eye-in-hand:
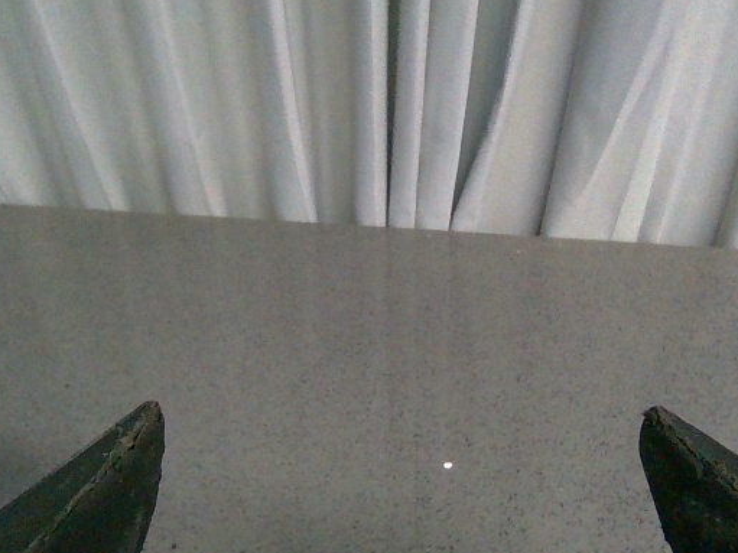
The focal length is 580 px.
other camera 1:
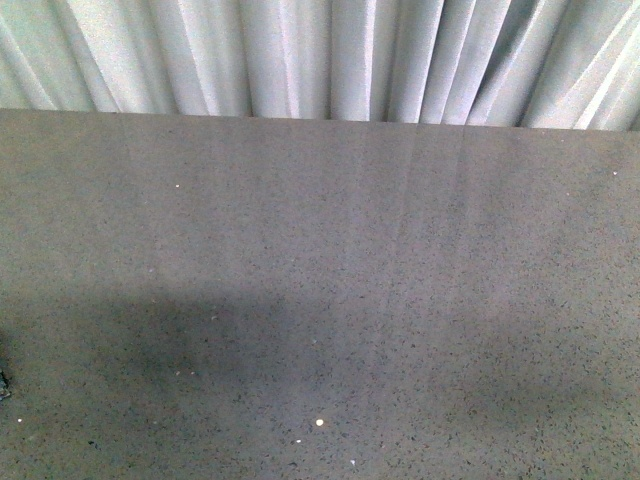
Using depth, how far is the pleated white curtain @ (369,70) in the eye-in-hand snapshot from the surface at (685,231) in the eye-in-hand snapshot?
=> 39.5 cm
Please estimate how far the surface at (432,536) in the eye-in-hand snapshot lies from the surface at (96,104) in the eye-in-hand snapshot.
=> 63.5 cm
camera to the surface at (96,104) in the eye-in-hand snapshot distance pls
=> 69.8 cm
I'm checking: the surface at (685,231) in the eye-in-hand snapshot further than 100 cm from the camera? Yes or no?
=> No
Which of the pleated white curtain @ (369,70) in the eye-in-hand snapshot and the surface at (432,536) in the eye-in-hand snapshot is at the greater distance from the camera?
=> The pleated white curtain @ (369,70) in the eye-in-hand snapshot
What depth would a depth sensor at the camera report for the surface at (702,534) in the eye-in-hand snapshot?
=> 8.3 cm
